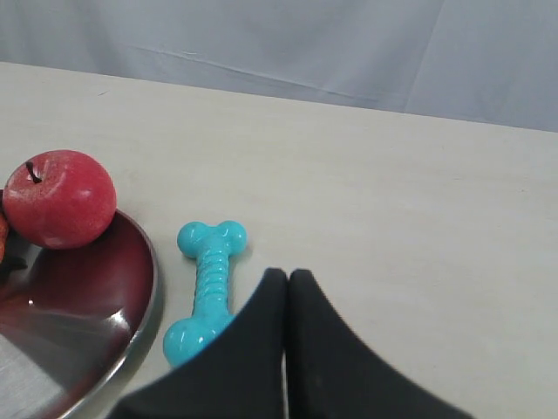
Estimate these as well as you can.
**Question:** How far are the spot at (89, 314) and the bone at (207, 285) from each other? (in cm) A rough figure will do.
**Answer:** About 9 centimeters, straight-line.

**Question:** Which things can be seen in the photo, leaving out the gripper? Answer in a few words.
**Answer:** Red apple, dark red pan or bowl, teal toy bone, pale tabletop

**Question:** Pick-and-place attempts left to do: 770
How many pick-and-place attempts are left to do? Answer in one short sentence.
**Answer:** There are 770 pick-and-place attempts left to do.

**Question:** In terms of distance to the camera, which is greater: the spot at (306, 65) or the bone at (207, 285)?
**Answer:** The spot at (306, 65) is the farther one.

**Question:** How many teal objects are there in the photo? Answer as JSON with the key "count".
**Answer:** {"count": 1}

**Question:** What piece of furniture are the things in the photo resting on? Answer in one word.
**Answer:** Table

